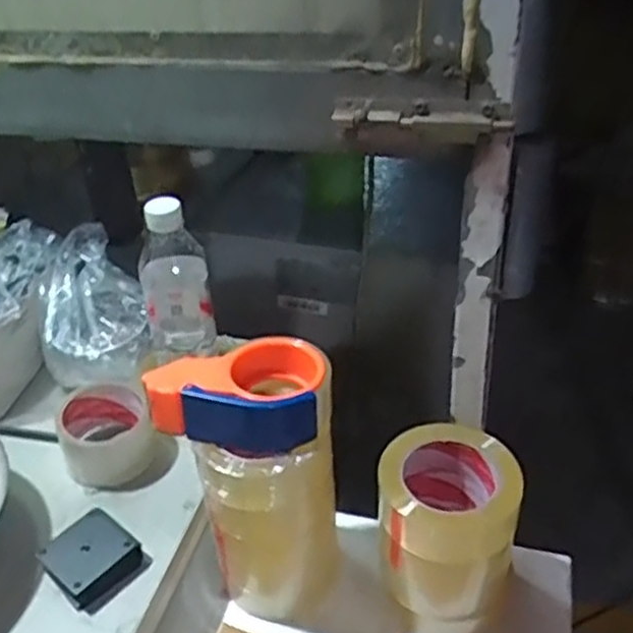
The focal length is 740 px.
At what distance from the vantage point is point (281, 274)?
101.9cm

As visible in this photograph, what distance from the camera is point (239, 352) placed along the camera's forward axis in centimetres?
59.8

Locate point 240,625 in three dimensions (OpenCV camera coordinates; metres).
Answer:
(-0.068, 0.276, 0.656)

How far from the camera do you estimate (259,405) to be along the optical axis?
558mm

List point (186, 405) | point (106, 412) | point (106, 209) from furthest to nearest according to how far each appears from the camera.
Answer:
1. point (106, 209)
2. point (106, 412)
3. point (186, 405)

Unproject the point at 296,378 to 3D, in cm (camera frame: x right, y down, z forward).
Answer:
(-1.7, 5.3, 62.9)

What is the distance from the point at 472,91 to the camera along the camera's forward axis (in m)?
0.638

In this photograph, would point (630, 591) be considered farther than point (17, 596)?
Yes

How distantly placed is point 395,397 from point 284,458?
0.520 meters

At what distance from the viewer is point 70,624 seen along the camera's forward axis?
58.3cm

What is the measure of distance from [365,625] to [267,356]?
0.262m

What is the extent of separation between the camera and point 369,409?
3.596ft

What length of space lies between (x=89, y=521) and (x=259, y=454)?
0.180 meters

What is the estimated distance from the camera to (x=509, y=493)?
0.596 meters

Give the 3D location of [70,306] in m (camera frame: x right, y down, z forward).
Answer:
(-0.268, -0.010, 0.797)

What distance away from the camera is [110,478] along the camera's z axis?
2.269 ft

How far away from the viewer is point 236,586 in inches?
26.28

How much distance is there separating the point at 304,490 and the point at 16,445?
1.059 ft

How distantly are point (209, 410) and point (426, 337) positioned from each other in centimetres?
46.6

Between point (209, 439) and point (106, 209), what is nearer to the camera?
point (209, 439)

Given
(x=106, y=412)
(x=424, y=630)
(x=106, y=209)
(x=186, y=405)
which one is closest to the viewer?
(x=186, y=405)

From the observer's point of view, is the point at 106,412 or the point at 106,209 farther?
the point at 106,209

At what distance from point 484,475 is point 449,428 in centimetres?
4.9
